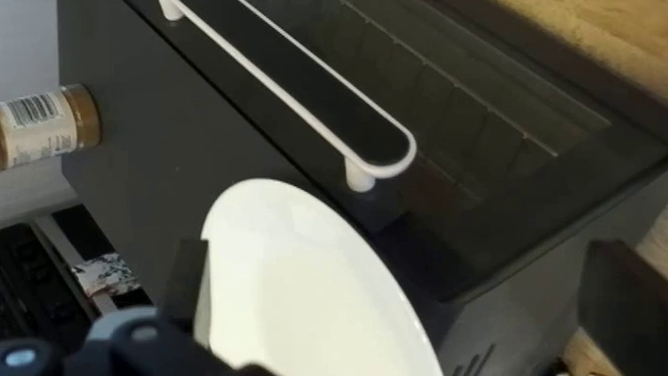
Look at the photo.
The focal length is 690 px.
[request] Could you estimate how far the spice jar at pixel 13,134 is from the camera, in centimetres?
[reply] 40.6 cm.
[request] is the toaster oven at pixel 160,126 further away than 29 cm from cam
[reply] Yes.
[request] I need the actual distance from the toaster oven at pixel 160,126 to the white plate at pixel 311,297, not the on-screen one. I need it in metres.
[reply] 0.143 m.
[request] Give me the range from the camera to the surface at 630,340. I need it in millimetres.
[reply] 146 mm.
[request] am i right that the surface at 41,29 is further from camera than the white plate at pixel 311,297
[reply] Yes.
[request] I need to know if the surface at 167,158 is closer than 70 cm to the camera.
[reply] Yes.
